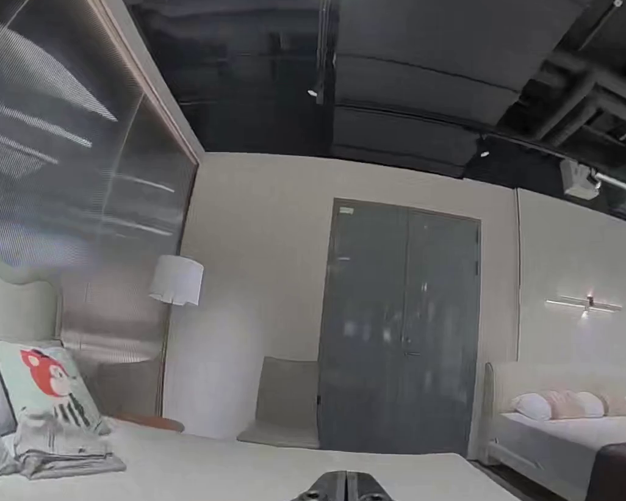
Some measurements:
(1) Distance, the spot at (347,19) to the spot at (190,263) in metres? Round it. Return JSON.
Solution: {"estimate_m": 1.9}
(2) Report the depth value at the spot at (505,398). In metres, please. Round it. Return JSON.
Solution: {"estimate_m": 2.4}
(3) is the spot at (205,124) nearer to camera compared to the spot at (241,345)
Return JSON.
Solution: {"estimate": false}
(4) How far does the camera sit from the spot at (577,64) in metres? Round it. Return JSON.
Solution: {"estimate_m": 2.3}
(5) Which is at a greater distance from the camera, the spot at (347,19) or the spot at (620,248)? Return JSON.
Solution: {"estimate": "spot at (620,248)"}
(6) For this image, determine the depth of the spot at (190,263). In metres, please. Round it. Return JSON.
Solution: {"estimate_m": 2.3}
